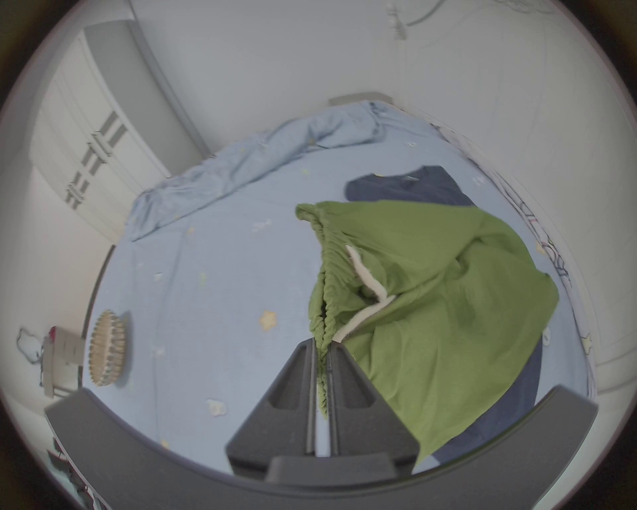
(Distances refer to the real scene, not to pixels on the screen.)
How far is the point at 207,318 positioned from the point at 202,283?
3.82 inches

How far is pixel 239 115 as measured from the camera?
41.98 inches

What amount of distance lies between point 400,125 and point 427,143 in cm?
16.7

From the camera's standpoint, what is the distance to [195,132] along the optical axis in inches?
42.34

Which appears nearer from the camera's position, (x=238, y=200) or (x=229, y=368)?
(x=229, y=368)

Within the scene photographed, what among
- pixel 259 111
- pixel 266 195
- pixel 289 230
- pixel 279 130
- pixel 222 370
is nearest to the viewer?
pixel 222 370

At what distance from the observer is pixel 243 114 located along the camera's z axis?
41.76 inches

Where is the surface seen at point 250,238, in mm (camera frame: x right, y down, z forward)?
(-166, -41, 408)

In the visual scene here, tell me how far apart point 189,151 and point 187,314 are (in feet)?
4.762

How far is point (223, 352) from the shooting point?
27.3 cm

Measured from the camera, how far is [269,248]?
0.377 metres

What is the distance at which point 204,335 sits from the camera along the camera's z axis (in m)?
0.298

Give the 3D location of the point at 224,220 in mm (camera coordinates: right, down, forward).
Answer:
(-284, -105, 479)

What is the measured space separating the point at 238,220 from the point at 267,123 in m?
1.209

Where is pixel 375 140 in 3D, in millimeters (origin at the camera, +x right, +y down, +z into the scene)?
(197, -396, 513)

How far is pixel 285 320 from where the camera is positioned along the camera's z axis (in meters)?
0.285

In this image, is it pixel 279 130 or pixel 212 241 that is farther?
pixel 279 130

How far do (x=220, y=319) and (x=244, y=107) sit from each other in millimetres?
1503

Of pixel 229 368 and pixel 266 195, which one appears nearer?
pixel 229 368

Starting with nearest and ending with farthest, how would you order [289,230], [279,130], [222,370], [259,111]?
[222,370] → [289,230] → [279,130] → [259,111]

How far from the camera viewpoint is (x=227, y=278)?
1.187 feet

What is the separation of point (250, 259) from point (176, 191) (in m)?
0.604

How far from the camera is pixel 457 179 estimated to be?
36.3 centimetres
